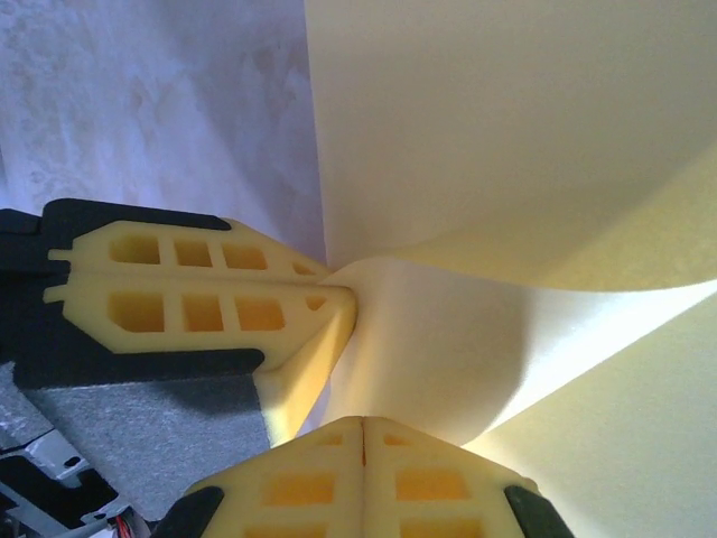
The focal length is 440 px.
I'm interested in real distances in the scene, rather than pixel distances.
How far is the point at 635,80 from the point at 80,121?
0.280 meters

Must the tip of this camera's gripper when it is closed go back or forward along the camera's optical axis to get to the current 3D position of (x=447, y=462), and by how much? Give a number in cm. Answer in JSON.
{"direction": "back", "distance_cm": 2.2}

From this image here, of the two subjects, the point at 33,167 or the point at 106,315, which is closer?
the point at 106,315

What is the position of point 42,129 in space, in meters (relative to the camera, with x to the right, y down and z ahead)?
(-0.229, -0.104, 0.315)

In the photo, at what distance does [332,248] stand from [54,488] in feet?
0.271

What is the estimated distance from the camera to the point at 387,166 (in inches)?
4.02

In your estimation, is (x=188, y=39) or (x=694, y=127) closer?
(x=694, y=127)

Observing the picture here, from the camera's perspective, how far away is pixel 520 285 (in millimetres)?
84

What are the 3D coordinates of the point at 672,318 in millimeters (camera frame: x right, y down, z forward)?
(49, 7, 68)

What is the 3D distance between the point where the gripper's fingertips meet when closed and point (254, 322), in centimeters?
3.4

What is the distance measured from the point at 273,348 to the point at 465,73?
65mm

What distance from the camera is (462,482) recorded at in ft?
0.217

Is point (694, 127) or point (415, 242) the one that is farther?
point (415, 242)

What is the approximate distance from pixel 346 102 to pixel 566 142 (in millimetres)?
54

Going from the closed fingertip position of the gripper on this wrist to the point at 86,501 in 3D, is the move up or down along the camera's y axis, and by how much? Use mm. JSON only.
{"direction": "down", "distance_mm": 19}

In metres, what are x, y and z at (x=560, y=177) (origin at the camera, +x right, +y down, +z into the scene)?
(0.035, -0.017, 0.076)

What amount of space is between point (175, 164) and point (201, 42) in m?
0.050

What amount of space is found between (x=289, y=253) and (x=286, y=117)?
4.0 cm

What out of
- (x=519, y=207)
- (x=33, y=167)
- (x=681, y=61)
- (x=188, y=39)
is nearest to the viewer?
(x=681, y=61)

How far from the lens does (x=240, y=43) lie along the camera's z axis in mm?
131

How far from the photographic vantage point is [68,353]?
72mm

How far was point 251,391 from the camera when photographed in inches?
3.31

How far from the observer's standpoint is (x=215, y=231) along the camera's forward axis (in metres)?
0.110

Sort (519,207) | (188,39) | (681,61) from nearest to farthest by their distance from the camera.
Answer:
(681,61)
(519,207)
(188,39)

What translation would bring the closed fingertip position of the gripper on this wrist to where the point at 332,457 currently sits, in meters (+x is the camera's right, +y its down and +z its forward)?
(-0.005, -0.005, -0.021)

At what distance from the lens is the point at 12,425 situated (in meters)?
0.075

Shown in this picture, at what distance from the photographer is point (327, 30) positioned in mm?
106
